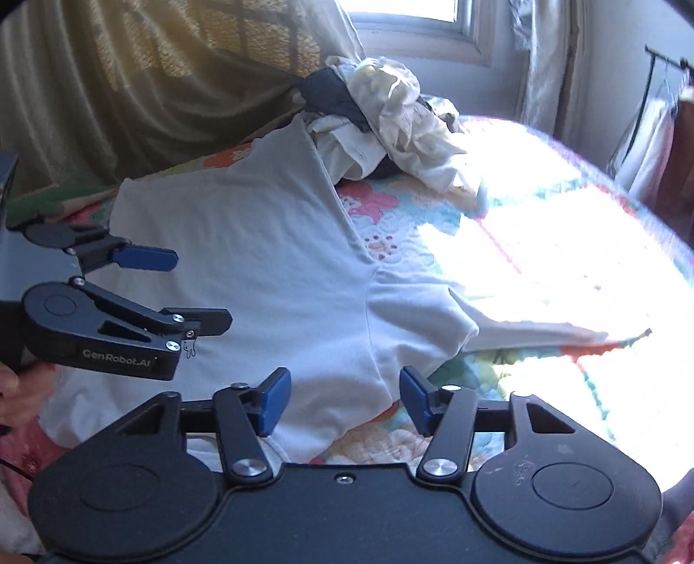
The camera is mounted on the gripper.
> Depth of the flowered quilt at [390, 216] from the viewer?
around 19.7 in
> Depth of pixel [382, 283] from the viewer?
around 15.7 in
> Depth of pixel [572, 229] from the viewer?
around 19.3 in
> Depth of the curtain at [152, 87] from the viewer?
around 25.7 in
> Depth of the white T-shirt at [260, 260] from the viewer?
around 17.5 in
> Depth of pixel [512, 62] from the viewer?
around 42.5 in
